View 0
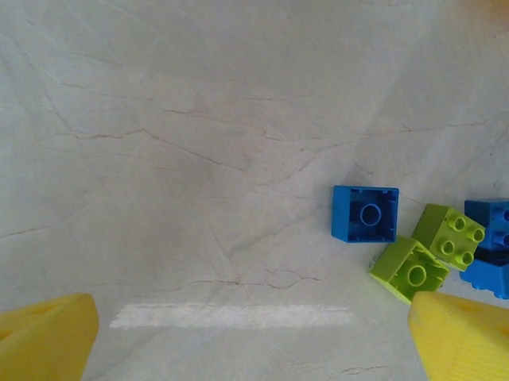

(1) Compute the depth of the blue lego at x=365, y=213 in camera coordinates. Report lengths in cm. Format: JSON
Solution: {"result_cm": 18.1}
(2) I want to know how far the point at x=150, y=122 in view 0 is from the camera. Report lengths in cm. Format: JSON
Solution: {"result_cm": 17.2}
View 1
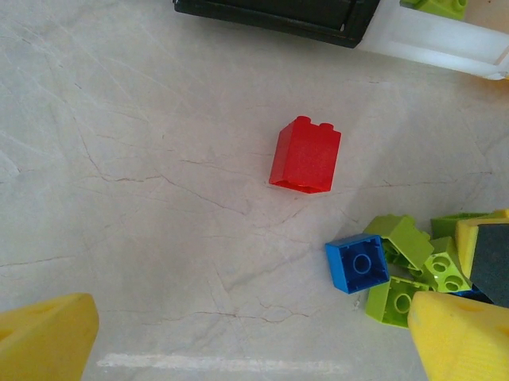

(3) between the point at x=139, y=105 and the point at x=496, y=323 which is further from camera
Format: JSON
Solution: {"result": "point at x=139, y=105"}
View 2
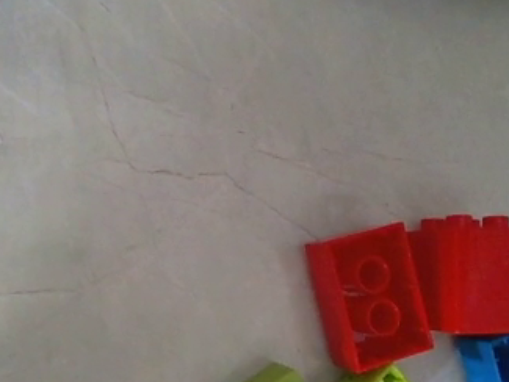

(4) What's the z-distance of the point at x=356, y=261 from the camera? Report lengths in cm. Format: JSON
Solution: {"result_cm": 22.4}
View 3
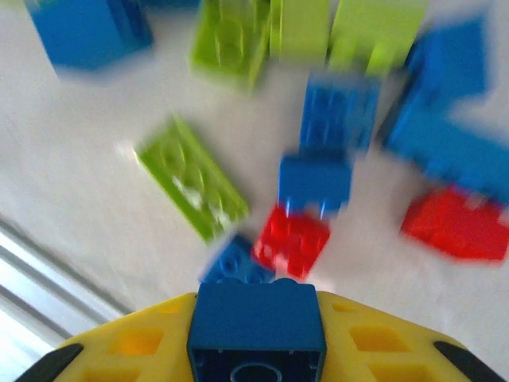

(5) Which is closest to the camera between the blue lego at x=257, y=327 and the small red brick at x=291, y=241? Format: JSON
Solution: {"result": "blue lego"}
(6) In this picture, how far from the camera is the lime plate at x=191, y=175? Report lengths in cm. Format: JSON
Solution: {"result_cm": 16.8}
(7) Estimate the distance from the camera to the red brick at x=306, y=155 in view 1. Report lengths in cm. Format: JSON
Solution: {"result_cm": 19.0}
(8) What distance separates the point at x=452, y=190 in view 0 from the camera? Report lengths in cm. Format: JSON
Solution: {"result_cm": 21.2}
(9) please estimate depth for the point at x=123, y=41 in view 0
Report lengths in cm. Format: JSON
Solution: {"result_cm": 16.6}
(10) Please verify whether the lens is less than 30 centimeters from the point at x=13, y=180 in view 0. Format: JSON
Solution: {"result": true}
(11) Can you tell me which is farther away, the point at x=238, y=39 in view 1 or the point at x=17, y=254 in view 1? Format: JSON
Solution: {"result": "point at x=238, y=39 in view 1"}
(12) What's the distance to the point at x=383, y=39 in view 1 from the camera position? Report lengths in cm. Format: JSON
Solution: {"result_cm": 20.2}
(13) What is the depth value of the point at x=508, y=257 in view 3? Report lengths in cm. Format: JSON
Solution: {"result_cm": 15.7}
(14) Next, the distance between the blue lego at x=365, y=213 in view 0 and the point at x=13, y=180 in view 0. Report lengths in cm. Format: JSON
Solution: {"result_cm": 19.2}
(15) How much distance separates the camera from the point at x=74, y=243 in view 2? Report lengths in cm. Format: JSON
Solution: {"result_cm": 21.3}
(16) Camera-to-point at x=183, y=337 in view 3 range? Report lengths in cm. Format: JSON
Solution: {"result_cm": 6.8}
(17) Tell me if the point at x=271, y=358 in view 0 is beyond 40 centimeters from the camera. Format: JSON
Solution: {"result": false}
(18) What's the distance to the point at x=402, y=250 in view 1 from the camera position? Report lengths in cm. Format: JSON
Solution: {"result_cm": 19.8}
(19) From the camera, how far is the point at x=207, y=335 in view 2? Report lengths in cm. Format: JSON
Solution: {"result_cm": 22.4}
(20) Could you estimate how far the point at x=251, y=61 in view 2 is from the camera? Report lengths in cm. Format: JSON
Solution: {"result_cm": 24.4}
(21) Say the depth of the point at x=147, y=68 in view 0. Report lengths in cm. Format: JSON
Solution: {"result_cm": 17.0}
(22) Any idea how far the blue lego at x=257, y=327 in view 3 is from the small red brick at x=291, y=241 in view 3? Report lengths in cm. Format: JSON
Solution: {"result_cm": 8.9}
